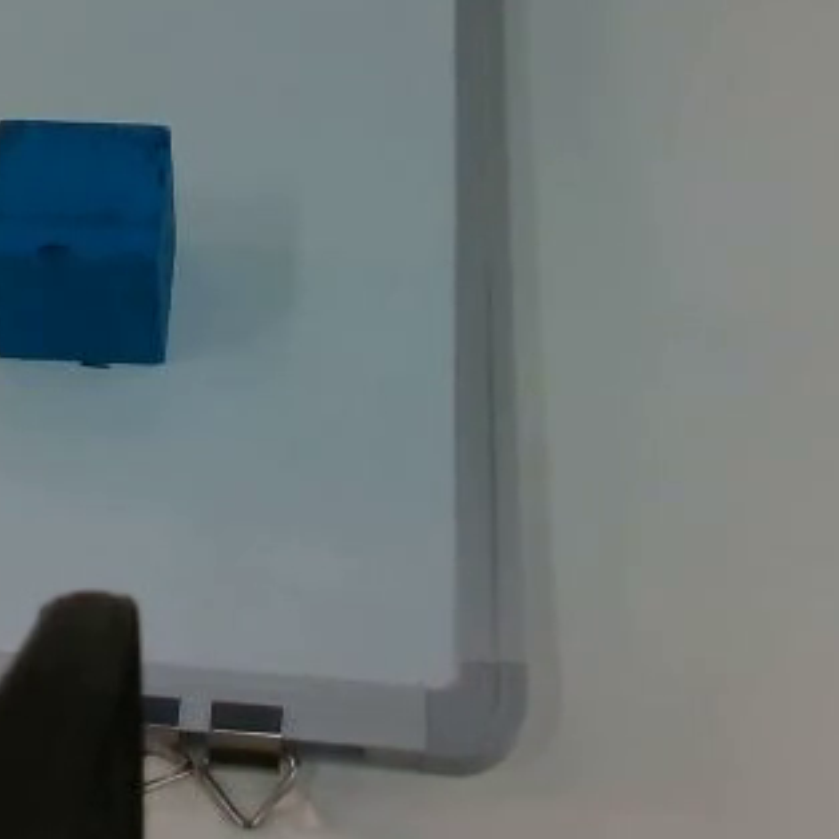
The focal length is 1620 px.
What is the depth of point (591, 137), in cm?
53.0
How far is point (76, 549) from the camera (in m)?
0.427
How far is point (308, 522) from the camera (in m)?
0.431
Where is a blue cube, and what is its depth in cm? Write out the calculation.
Location: (73, 231)
Edge pixels: (71, 358), (81, 123)
Span in the image = sqrt((81 - 71)**2 + (358 - 123)**2) = 235 px
True span ~ 6.6 cm
Distance from the camera = focal length * true span / span in the image = 1620 * 6.6 / 235 = 45.5 cm
